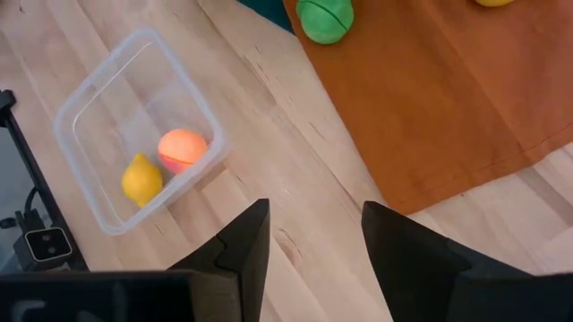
Is it false that the lemon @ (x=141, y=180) sits right of the photo's centre?
yes

Suppose a robot must pull the lemon, not push it, so it ends up further off-centre in the image. Which side of the lemon should the gripper hold, right or left?
left

